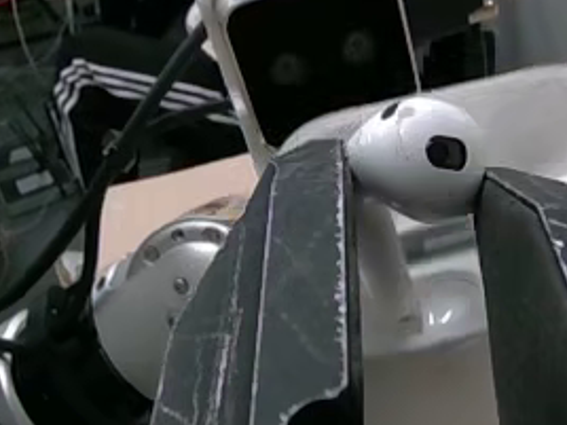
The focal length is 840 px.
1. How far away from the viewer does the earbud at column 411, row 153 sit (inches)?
3.8 inches
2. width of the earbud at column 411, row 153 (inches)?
0.6 inches
